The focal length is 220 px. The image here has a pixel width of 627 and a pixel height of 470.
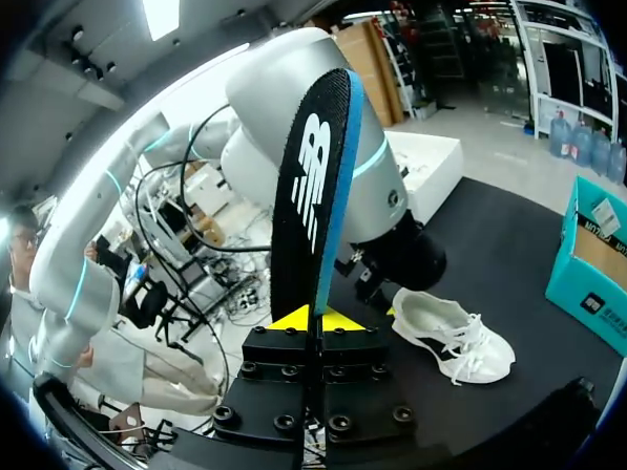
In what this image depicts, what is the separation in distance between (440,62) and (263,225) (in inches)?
202.94

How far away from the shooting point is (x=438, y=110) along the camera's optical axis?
283.8cm

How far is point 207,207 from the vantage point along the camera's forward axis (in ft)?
11.65

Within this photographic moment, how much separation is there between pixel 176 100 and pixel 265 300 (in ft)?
13.55

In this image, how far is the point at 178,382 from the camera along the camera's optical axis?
871mm

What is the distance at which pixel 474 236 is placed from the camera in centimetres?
48.0

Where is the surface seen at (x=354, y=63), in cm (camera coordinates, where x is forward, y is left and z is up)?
(272.4, -64.4, 272.3)

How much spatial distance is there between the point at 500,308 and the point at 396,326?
243 millimetres

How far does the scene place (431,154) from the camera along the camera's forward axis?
659 millimetres

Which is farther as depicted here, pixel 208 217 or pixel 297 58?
pixel 208 217

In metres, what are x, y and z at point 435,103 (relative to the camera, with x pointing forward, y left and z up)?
(2.766, -1.989, 2.138)

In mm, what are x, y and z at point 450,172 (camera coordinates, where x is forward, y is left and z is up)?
(566, -415, 187)

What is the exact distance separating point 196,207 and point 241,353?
3.35m

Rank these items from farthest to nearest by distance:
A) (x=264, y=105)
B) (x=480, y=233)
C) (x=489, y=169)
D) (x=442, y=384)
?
(x=489, y=169) → (x=480, y=233) → (x=442, y=384) → (x=264, y=105)

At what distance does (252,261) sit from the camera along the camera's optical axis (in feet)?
7.01

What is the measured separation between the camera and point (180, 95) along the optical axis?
10.284 feet

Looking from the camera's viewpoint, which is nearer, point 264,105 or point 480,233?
point 264,105

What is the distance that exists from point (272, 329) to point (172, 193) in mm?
4813

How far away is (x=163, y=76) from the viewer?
2713 mm

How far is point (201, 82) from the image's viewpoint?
3.21 metres

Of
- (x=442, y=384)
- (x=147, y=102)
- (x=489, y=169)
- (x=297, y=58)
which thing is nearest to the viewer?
(x=297, y=58)

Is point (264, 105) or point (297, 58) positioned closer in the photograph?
point (297, 58)

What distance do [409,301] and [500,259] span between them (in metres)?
0.27
